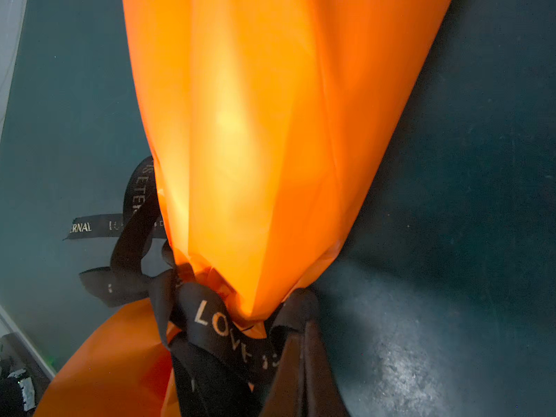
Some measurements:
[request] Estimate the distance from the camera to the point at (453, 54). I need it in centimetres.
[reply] 13.2
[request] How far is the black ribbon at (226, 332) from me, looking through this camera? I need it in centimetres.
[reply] 10.7
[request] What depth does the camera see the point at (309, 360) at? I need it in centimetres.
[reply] 7.7
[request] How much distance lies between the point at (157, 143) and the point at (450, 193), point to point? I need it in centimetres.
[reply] 16.0
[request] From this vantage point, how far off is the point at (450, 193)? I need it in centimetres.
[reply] 13.1
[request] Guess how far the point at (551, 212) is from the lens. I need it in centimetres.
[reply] 10.9
